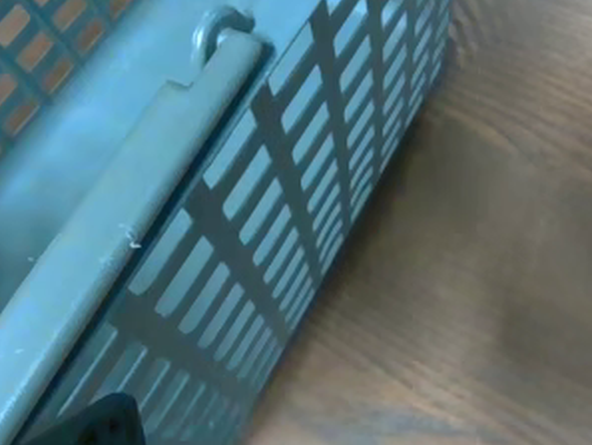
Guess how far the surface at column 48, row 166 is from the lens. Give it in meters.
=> around 0.473 m
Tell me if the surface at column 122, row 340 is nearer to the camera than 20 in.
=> yep
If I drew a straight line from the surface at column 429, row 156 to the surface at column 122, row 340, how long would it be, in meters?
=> around 0.302 m
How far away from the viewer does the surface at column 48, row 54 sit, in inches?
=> around 18.2 in
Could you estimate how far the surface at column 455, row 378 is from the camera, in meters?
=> around 0.379 m
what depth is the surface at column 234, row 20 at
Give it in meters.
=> around 0.161 m
